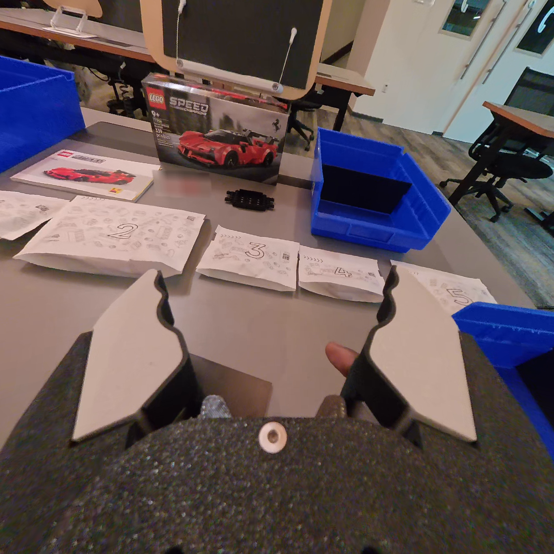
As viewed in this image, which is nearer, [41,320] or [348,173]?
[41,320]

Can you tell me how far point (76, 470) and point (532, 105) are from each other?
11.058 ft

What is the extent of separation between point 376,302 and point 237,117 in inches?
16.04

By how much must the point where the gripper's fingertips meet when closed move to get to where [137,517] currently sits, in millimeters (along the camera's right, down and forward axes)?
(-23, 51, -104)

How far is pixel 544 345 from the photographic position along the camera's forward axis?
0.873 feet

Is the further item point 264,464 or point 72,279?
point 72,279

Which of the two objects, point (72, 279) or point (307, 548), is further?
point (72, 279)

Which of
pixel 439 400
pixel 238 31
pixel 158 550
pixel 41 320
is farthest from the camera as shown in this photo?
pixel 238 31

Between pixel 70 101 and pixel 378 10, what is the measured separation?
4874 millimetres

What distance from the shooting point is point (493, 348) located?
277 mm

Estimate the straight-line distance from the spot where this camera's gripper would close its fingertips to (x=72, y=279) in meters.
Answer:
0.286

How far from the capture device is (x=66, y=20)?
1356 millimetres

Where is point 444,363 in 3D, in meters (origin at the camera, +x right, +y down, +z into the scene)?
(0.050, 0.026, 0.069)

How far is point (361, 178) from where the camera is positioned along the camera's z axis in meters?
0.472

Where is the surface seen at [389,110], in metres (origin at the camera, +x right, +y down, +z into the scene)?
(1.903, -2.807, 3.915)

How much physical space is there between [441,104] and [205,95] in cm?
504.7

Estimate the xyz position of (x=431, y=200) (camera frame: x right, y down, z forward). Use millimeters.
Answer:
(273, -135, 411)

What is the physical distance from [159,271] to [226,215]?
32.9 centimetres

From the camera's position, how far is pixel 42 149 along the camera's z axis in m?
0.456

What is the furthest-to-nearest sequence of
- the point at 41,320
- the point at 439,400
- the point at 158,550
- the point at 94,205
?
the point at 94,205
the point at 41,320
the point at 439,400
the point at 158,550

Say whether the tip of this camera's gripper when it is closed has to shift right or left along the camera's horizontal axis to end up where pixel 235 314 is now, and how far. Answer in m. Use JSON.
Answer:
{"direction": "left", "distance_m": 0.051}

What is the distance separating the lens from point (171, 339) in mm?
77

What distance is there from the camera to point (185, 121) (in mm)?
444

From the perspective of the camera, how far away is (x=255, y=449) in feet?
0.158

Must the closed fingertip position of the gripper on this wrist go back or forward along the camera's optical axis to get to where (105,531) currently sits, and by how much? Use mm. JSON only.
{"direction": "back", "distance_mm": 106}

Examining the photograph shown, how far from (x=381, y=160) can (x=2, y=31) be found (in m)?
2.353

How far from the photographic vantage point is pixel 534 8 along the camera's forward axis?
9.845 feet
